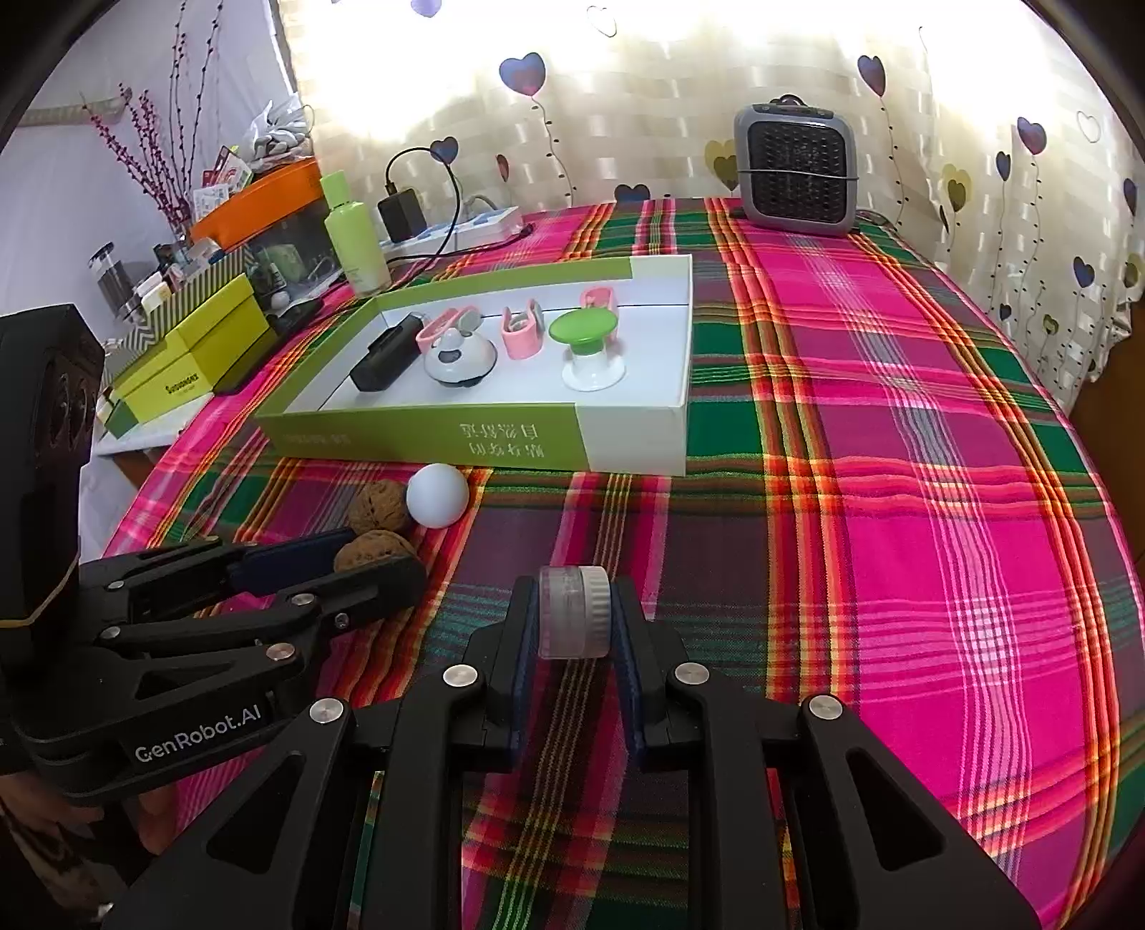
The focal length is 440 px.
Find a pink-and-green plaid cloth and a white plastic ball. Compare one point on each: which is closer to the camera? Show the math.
Pink-and-green plaid cloth: pixel (888, 528), depth ≈ 12.9 cm
White plastic ball: pixel (435, 492), depth ≈ 16.1 cm
Compare the depths: 12.9 < 16.1
Closer to the camera: pink-and-green plaid cloth
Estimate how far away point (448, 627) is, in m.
0.144
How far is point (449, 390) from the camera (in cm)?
24.1
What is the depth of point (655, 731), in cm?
6.8
